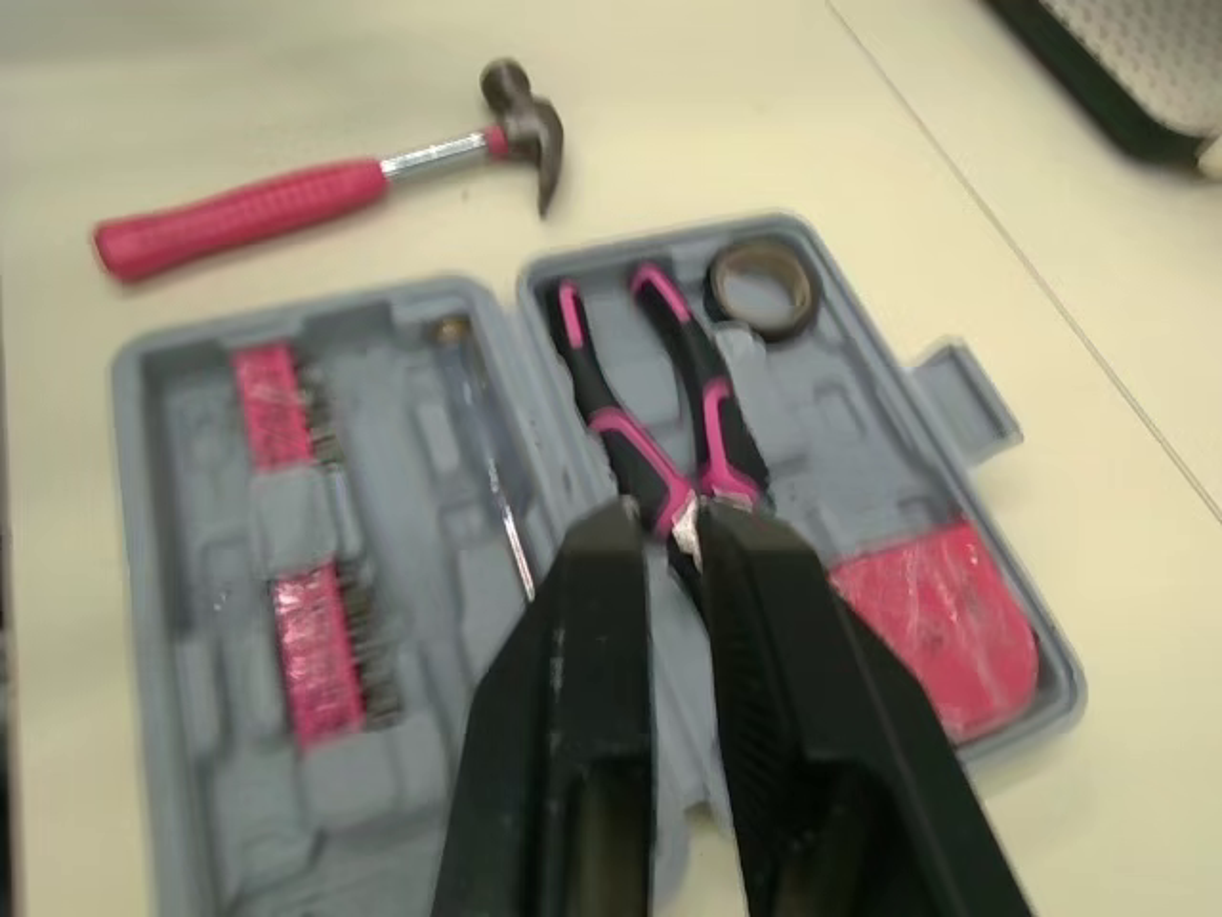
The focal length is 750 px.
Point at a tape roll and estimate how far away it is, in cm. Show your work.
Location: (770, 258)
Opposite edges: (710, 264), (816, 309)
Apparent size = sqrt((816 - 710)**2 + (309 - 264)**2) = 115 px
Physical size ~ 4.2 cm
Distance = focal length * physical size / apparent size = 750 * 4.2 / 115 = 27.4 cm
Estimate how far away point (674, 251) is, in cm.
27.3
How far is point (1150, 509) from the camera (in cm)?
26.5
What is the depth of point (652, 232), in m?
0.296
